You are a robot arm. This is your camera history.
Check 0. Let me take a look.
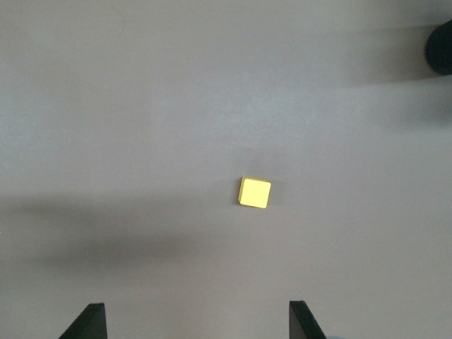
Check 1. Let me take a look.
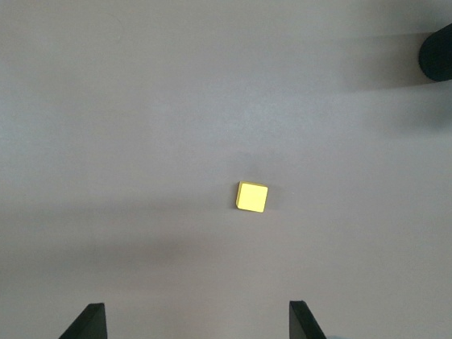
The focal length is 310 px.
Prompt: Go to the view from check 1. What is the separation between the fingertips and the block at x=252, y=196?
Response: The fingertips are 445 mm from the block at x=252, y=196.

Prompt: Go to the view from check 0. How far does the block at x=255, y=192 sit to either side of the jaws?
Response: About 83 mm to the right, I think.

